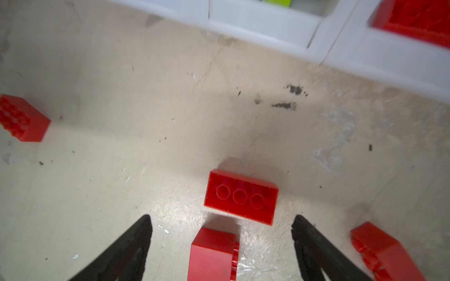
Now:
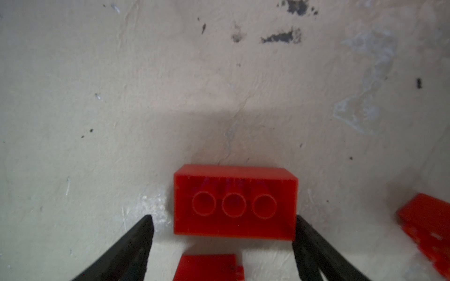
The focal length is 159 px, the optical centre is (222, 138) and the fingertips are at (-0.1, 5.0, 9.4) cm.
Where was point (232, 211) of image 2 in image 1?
[238, 200]
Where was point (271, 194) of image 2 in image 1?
[262, 195]
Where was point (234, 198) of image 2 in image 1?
[240, 193]
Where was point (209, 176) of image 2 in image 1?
[228, 177]
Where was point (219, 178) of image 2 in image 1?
[234, 179]
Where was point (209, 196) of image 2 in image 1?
[227, 188]
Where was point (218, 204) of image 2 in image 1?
[231, 194]
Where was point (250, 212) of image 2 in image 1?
[248, 203]
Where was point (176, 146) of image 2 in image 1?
[211, 156]
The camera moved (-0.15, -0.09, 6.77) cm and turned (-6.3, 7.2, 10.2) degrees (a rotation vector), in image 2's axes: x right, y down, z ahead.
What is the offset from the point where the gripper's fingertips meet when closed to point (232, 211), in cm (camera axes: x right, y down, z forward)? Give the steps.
Match in image 1: (238, 200)
Lens distortion: small
Corrected for the turn = (238, 200) rotated by (6.3, -7.2, -10.2) degrees = (227, 178)
Parallax in y = 178 - 211 = -33 px
Pixels from centre = 178 - 138 = 40 px
Depth = (focal length * move down - pixels from centre * move ahead) / parallax = (159 * (-0.09) - 40 * 6.77) / (-33) = (-14.31 - 270.8) / (-33) = -285.11 / (-33) = 8.6 cm
Right of the camera ≈ 0.6 cm
Down from the camera ≈ 3.7 cm
Offset = (right, down, depth) - fingertips = (0.6, 3.7, 8.6) - (-0.1, 5.0, 9.4) = (0.7, -1.3, -0.8) cm
Between the fingers? maybe
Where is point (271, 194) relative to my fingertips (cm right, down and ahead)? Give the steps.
Match in image 1: (262, 195)
Lens distortion: small
Corrected for the turn = (262, 195) rotated by (6.3, -7.2, -10.2) degrees = (248, 169)
Parallax in y = 169 - 194 = -25 px
Pixels from centre = 169 - 138 = 31 px
Depth = (focal length * move down - pixels from centre * move ahead) / parallax = (159 * (-0.09) - 31 * 6.77) / (-25) = (-14.31 - 209.87) / (-25) = -224.18 / (-25) = 9.0 cm
Right of the camera ≈ 2.8 cm
Down from the camera ≈ 3.0 cm
Offset = (right, down, depth) - fingertips = (2.8, 3.0, 9.0) - (-0.1, 5.0, 9.4) = (2.9, -2.0, -0.4) cm
Between the fingers? no
